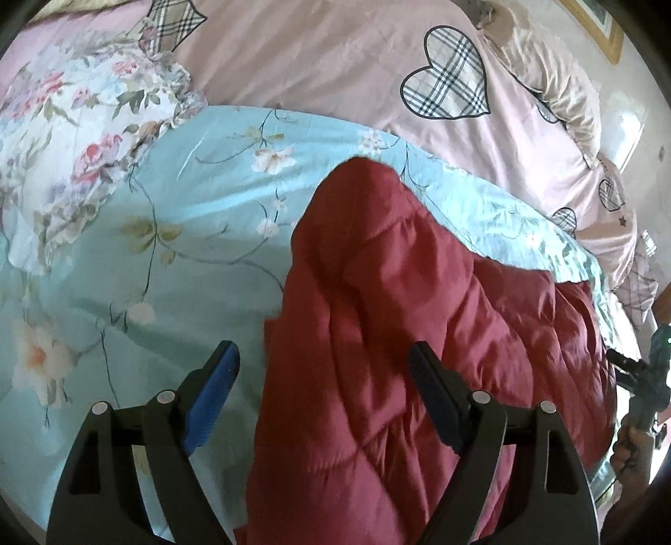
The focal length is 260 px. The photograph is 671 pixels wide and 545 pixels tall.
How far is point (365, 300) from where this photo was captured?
0.425 ft

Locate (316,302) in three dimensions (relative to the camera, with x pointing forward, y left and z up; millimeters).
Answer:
(133, 4, -14)

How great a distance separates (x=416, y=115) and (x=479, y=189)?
21.2 cm

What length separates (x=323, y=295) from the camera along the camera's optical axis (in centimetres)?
13.6

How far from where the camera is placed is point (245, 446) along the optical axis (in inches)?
6.07

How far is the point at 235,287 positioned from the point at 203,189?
15.5 centimetres

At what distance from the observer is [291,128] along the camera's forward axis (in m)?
0.392

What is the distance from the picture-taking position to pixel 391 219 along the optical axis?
0.452 feet

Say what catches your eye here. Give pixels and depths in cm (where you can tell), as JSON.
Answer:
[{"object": "light blue floral quilt", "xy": [139, 260], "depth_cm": 22.6}, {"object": "red quilted padded garment", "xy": [402, 319], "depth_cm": 12.3}, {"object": "white floral pillow", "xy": [71, 126]}]

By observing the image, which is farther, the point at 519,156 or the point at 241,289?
the point at 519,156

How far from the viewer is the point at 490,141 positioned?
0.411 metres

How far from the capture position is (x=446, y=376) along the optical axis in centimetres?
8.1

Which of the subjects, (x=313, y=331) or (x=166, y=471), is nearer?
(x=166, y=471)

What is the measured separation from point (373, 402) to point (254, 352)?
0.125 metres

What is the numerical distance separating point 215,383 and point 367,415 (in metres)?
0.068

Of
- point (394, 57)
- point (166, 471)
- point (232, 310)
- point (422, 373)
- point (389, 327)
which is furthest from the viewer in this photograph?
point (394, 57)

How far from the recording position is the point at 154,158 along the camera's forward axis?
0.307m

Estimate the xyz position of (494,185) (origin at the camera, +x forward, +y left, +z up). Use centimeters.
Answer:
(49.4, -40.7, 21.4)
